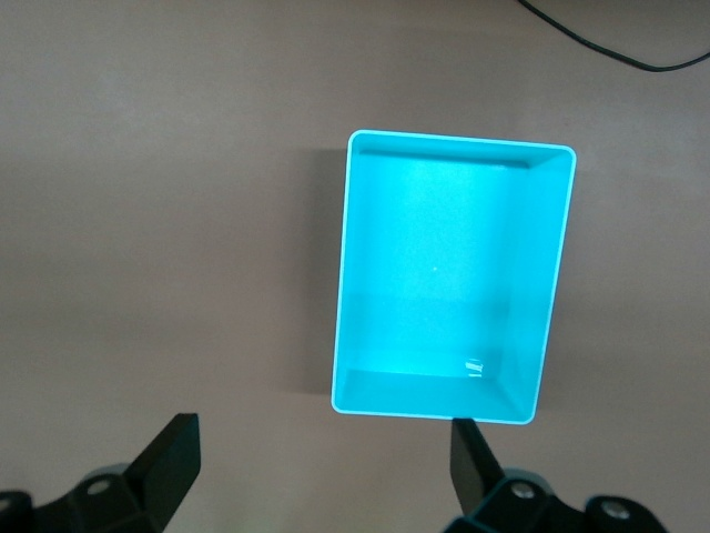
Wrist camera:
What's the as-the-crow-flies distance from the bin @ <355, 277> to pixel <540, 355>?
The distance is about 24.7 cm.

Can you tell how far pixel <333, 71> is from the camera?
53.6 cm or so.

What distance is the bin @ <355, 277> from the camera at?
58.0 cm or so.

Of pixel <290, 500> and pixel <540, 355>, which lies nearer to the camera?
Pixel <540, 355>, it seems.

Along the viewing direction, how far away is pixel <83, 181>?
Close to 55.8 cm.

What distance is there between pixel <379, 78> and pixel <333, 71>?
~5.9 cm

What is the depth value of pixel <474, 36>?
Maybe 52.9 cm.

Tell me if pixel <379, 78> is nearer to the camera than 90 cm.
Yes.

